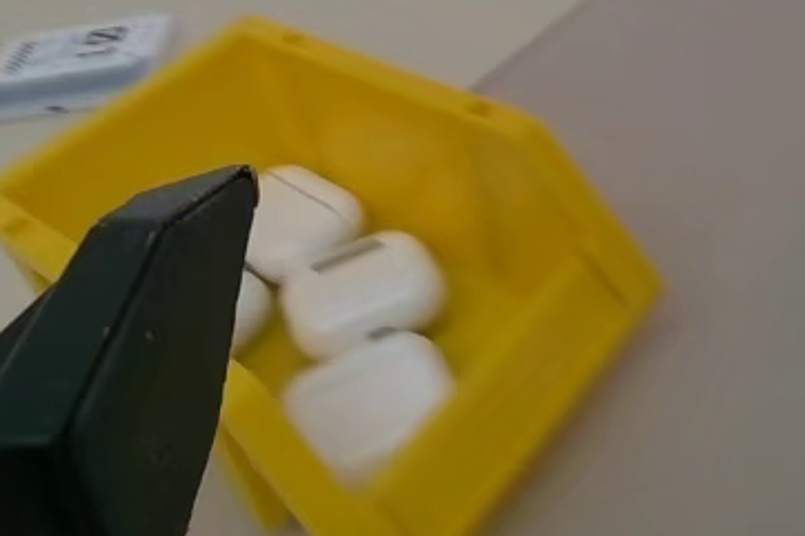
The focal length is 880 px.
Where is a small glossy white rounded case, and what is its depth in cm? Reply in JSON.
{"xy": [379, 283], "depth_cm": 26.7}
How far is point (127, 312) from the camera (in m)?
0.07
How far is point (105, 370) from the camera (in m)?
0.06
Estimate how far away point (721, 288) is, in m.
0.27
